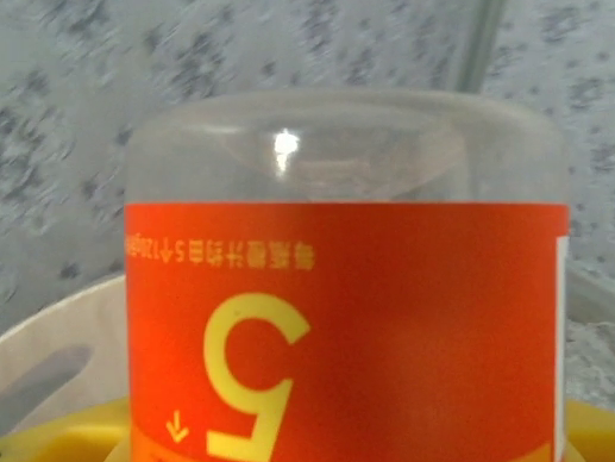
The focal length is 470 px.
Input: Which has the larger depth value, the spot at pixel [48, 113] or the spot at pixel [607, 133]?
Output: The spot at pixel [607, 133]
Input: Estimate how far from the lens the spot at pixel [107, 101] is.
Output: ~25.2 centimeters
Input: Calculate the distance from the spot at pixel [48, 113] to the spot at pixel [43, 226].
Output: ~6.3 centimeters
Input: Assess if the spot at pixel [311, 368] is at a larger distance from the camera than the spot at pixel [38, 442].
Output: No
